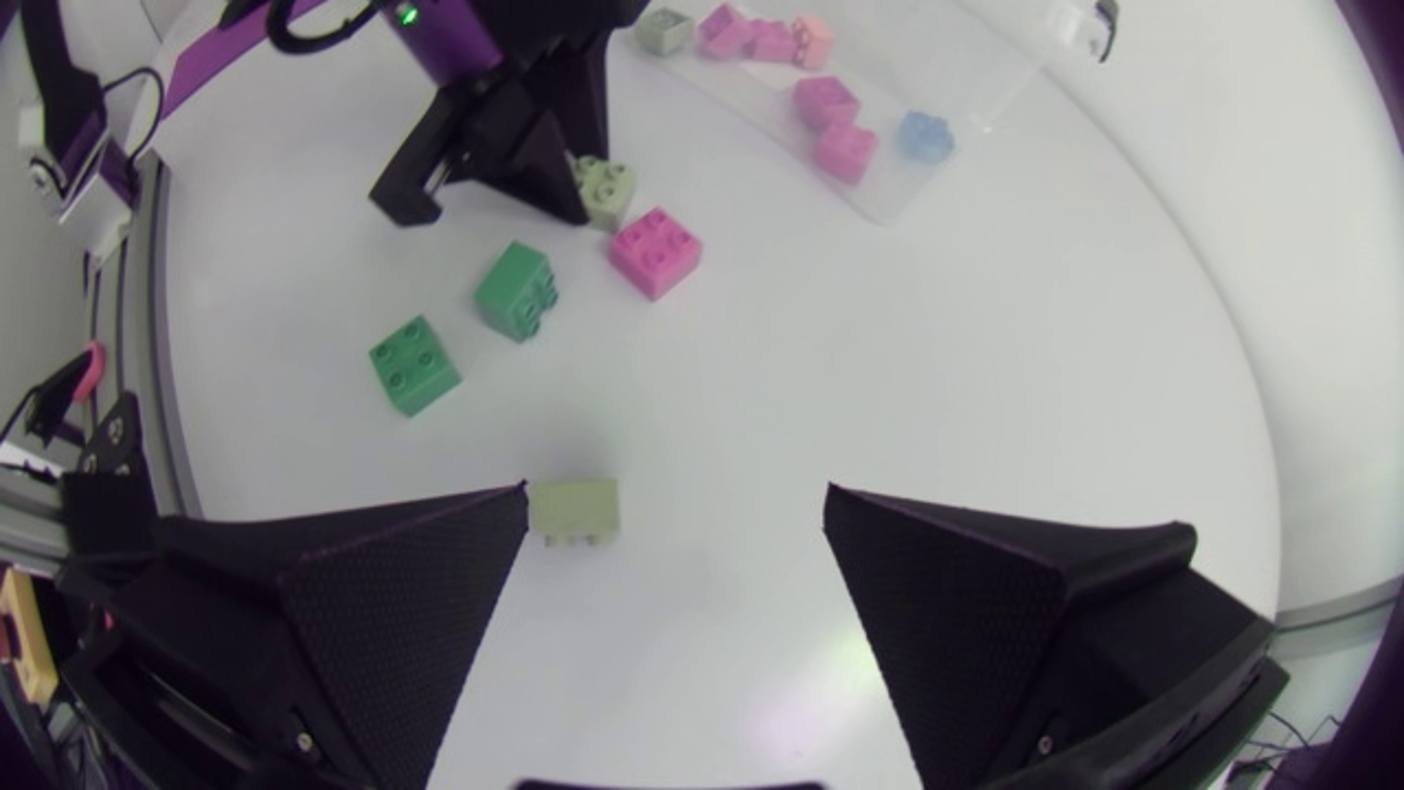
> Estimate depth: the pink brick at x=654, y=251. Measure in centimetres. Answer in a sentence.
Seen from the camera, the pink brick at x=654, y=251 lies at a depth of 22.1 cm.
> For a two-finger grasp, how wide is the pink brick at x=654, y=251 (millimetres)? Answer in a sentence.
The width of the pink brick at x=654, y=251 is 34 mm.
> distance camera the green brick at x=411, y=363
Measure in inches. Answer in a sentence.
Seen from the camera, the green brick at x=411, y=363 lies at a depth of 7.6 in.
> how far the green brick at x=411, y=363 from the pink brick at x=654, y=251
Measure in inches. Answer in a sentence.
The Euclidean distance from the green brick at x=411, y=363 to the pink brick at x=654, y=251 measures 4.7 in.
